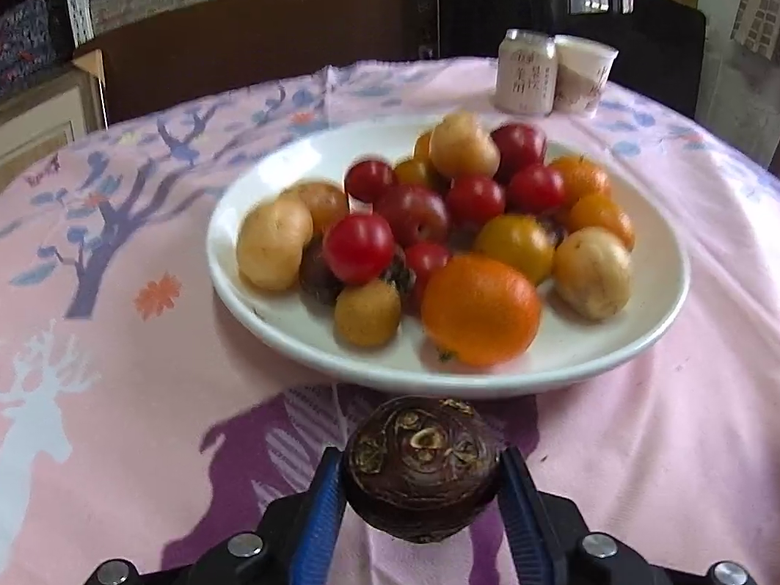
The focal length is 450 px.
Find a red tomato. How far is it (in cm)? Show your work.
Pixel: (359, 244)
Endpoints: (327, 264), (391, 232)
Size in the image = sqrt((391 - 327)^2 + (264 - 232)^2) = 72 px
Physical size ≈ 2.8 cm
Distance = focal length * physical size / size in the image = 450 * 2.8 / 72 = 17.5 cm
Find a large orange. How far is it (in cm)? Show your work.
Pixel: (482, 311)
Endpoints: (426, 289), (536, 334)
Size in the image = sqrt((536 - 426)^2 + (334 - 289)^2) = 119 px
Physical size ≈ 4.5 cm
Distance = focal length * physical size / size in the image = 450 * 4.5 / 119 = 17.0 cm
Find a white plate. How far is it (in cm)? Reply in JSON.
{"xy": [571, 351], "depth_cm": 19.3}
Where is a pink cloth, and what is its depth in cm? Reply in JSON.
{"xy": [160, 427], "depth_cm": 17.2}
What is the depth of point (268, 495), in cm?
15.5
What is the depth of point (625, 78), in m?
1.124
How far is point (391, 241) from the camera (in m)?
0.177
